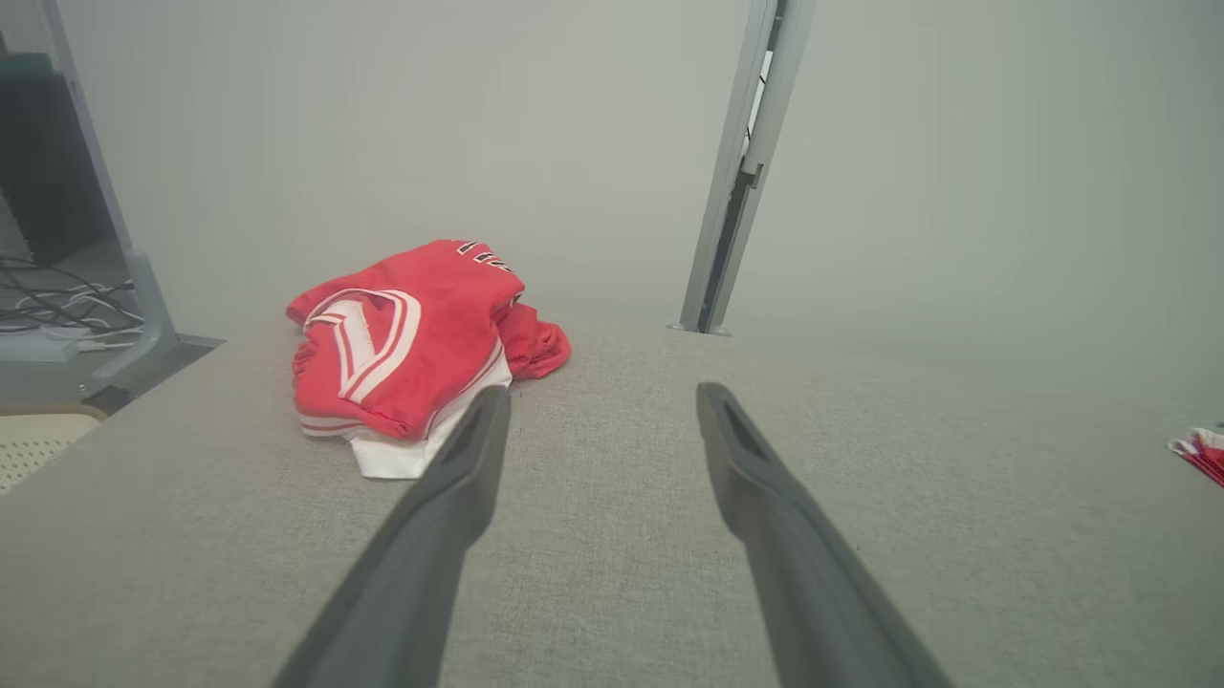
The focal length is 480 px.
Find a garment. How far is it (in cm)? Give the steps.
Position in the image: (402, 354)
Opposite edges: (302, 428), (511, 269)
Span in pixels = √((511 - 302)² + (428 - 269)²) = 263 px
True span ≈ 16.7 cm
Depth = focal length · true span / span in pixels = 480 · 16.7 / 263 = 30.5 cm
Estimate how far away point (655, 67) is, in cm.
60.9
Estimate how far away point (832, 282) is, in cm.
74.3
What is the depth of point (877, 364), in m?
0.470
